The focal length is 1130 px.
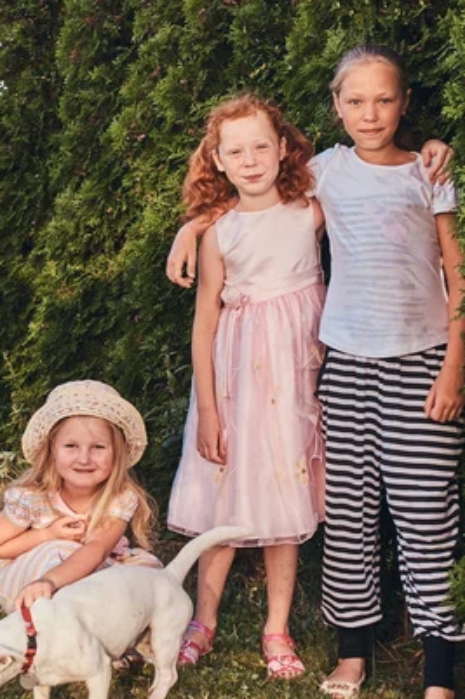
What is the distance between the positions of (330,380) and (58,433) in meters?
0.94

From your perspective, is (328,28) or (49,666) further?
(328,28)

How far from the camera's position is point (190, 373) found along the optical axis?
5.00 m

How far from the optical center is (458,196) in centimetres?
333

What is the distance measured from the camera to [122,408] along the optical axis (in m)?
3.84

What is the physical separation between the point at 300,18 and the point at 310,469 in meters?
1.69

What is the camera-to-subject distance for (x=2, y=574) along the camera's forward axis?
3.77 m

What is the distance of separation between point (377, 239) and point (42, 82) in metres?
3.34

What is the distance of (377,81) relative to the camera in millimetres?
3538

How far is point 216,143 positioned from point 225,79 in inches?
40.3

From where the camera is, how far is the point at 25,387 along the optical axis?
6.07 meters

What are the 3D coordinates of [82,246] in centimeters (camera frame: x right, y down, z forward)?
(-75, -51, 562)

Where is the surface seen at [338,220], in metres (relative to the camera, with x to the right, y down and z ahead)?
(0.35, -0.42, 3.68)

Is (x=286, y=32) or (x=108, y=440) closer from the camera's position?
(x=108, y=440)

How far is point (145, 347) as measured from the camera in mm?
5072

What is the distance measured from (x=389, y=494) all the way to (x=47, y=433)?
3.80 feet

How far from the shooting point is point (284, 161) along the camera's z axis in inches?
153

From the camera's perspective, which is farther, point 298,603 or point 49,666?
point 298,603

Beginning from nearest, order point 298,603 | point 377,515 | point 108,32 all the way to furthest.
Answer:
point 377,515 → point 298,603 → point 108,32

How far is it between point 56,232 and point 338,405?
253 cm

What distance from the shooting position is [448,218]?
3443 mm

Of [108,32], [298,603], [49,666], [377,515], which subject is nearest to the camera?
[49,666]

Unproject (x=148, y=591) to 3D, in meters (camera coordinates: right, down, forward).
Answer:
(-0.25, 0.73, 3.41)
